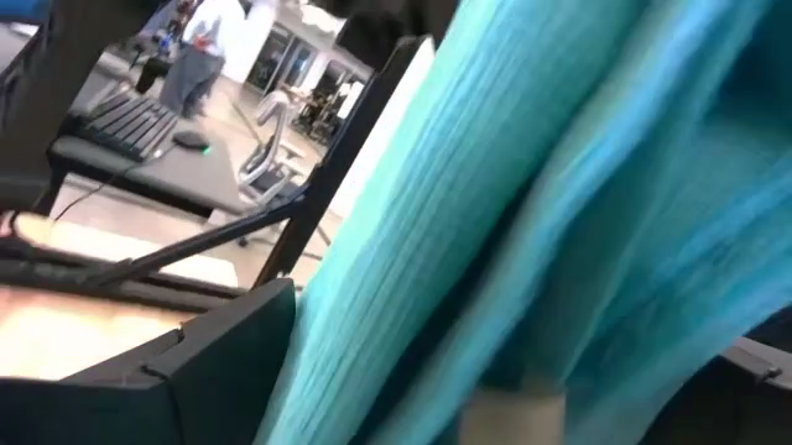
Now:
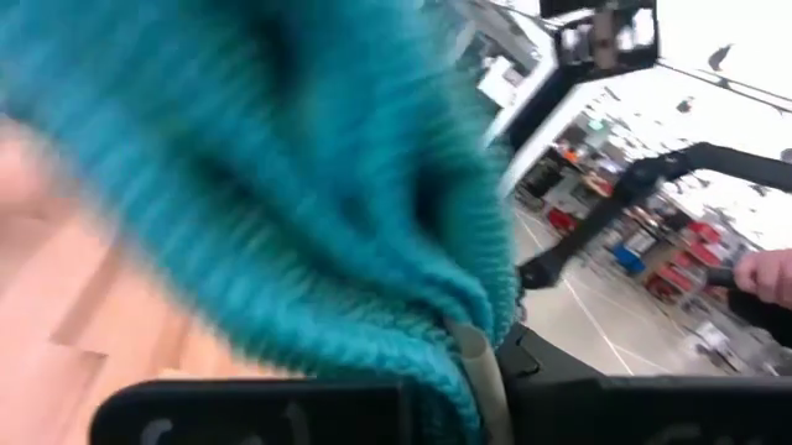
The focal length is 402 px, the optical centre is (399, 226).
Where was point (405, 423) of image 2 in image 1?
on the gripper
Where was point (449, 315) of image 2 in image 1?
moved
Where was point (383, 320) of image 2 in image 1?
moved
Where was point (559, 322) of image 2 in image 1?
hidden
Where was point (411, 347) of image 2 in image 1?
moved
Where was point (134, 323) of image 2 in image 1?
out of view
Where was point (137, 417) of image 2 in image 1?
on the gripper
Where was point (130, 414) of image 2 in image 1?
on the gripper
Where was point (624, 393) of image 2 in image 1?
on the gripper
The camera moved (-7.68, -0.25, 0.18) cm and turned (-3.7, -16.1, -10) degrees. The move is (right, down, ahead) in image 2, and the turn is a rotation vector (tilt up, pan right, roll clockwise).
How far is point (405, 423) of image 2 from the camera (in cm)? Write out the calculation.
Same point in image 1: it moves with the camera, so can't triangulate
Estimated depth ≈ 3.6 cm
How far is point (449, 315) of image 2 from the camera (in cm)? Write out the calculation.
Same point in image 1: it moved, so can't triangulate
Estimated depth ≈ 8.2 cm
